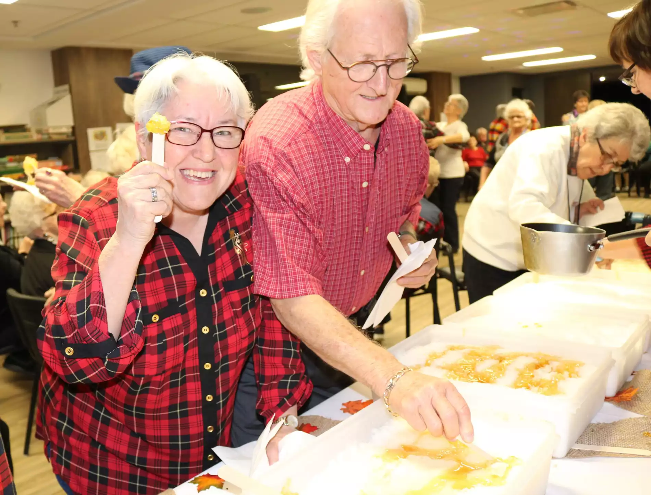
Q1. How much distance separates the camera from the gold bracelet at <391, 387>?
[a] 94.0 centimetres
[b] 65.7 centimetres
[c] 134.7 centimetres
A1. [c] 134.7 centimetres

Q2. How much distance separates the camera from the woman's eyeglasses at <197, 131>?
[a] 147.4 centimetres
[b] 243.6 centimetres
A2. [a] 147.4 centimetres

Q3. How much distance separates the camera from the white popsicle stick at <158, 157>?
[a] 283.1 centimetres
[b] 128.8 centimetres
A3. [b] 128.8 centimetres

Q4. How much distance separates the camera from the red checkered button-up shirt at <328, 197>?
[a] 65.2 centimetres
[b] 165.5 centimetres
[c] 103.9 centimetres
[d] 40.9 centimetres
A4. [b] 165.5 centimetres

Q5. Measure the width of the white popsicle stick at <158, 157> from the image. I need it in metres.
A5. 0.018 metres

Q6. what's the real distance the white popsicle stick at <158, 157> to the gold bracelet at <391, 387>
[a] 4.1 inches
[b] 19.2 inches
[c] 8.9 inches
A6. [b] 19.2 inches

